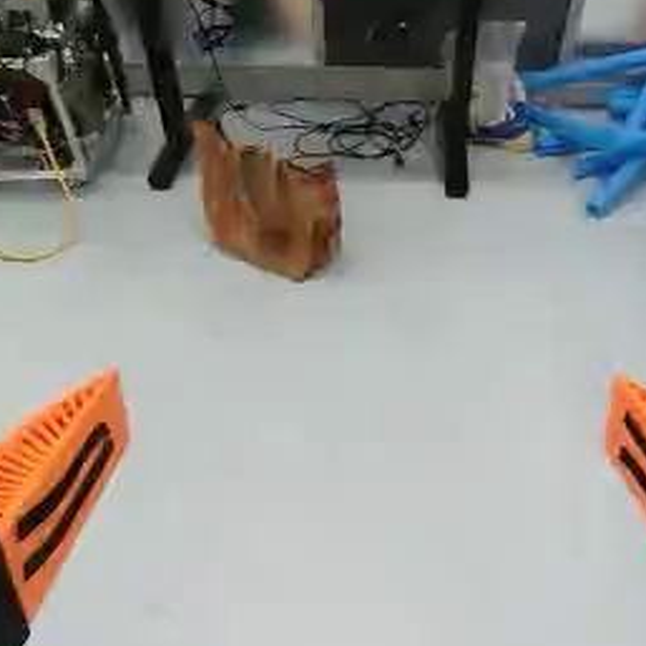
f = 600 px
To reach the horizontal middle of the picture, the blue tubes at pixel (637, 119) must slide left.
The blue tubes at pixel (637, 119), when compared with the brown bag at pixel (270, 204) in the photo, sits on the right.
